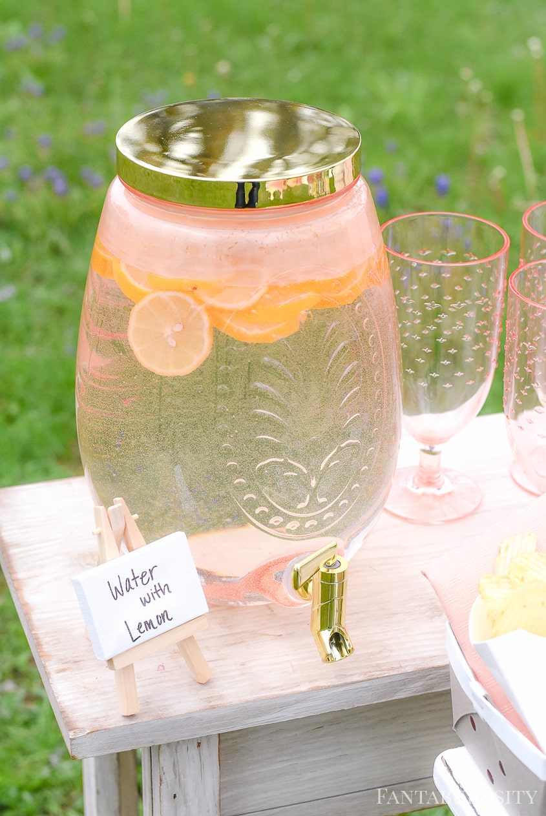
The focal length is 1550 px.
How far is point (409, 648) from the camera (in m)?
1.021
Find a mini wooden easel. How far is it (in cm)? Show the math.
Pixel: (181, 636)
Edges: (114, 498), (137, 713)
Size in the image = √((137 - 114)² + (713 - 498)²) = 216 px
Actual size ≈ 13.2 cm
Depth = focal length · actual size / size in the image = 1550 · 13.2 / 216 = 94.7 cm
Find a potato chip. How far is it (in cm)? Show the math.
Pixel: (495, 593)
Edges: (490, 623), (499, 575)
Size in the image = √((499 - 490)² + (623 - 575)²) = 49 px
Actual size ≈ 2.8 cm
Depth = focal length · actual size / size in the image = 1550 · 2.8 / 49 = 88.6 cm
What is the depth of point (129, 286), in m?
0.951
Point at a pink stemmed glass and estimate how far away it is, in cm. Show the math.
Pixel: (443, 346)
Edges: (433, 523), (450, 215)
Size in the image = √((450 - 433)² + (523 - 215)²) = 308 px
Actual size ≈ 21.9 cm
Depth = focal length · actual size / size in the image = 1550 · 21.9 / 308 = 110.2 cm
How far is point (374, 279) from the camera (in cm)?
98.9
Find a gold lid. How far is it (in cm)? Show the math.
Pixel: (238, 152)
Edges: (118, 152), (358, 152)
Size in the image = 358 - 118 = 240 px
Actual size ≈ 14.5 cm
Depth = focal length · actual size / size in the image = 1550 · 14.5 / 240 = 93.6 cm
